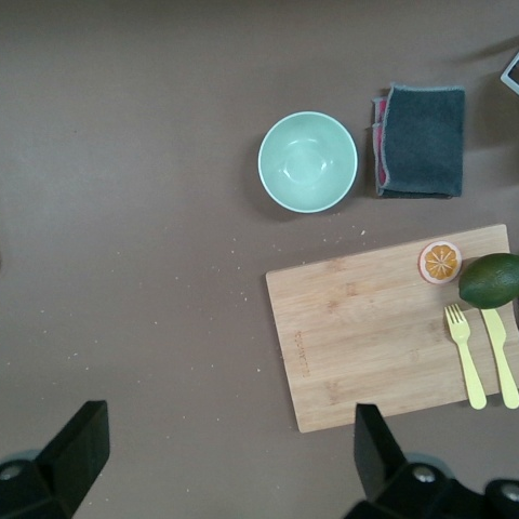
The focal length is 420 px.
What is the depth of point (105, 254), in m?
0.577
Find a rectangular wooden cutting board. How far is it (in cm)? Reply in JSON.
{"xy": [364, 337], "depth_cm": 57.7}
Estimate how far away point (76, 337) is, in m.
0.594
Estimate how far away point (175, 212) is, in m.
0.568
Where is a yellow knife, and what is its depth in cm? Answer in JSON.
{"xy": [492, 319], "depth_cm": 56.8}
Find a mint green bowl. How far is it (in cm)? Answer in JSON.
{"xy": [307, 156], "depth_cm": 54.3}
